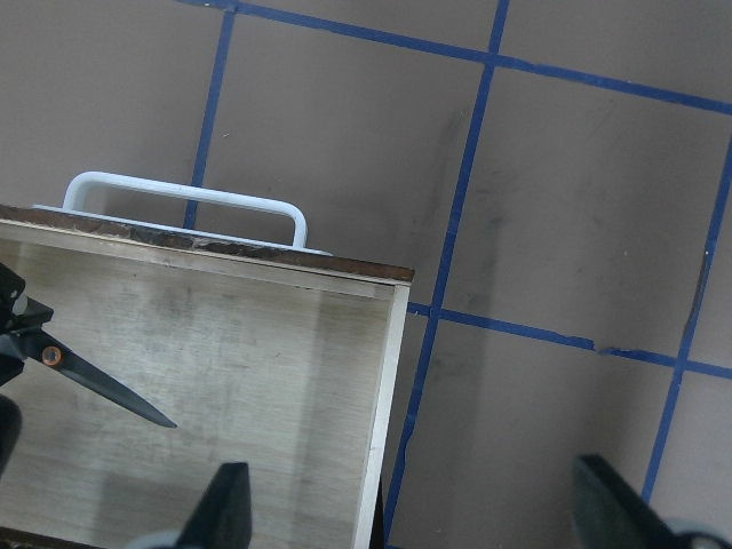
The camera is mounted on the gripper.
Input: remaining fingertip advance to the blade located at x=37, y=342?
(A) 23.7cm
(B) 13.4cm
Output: B
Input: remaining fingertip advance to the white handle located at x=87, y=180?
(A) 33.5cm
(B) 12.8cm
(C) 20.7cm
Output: C
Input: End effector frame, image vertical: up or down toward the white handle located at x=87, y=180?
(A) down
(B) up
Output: B
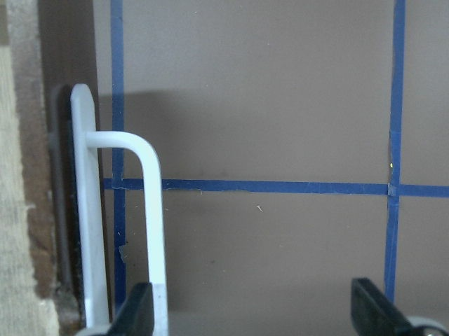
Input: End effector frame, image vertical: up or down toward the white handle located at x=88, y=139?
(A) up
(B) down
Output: A
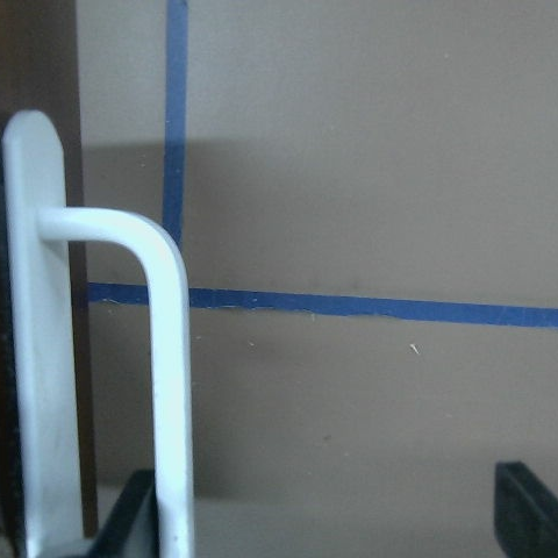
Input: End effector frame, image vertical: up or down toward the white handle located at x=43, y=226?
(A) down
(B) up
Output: B
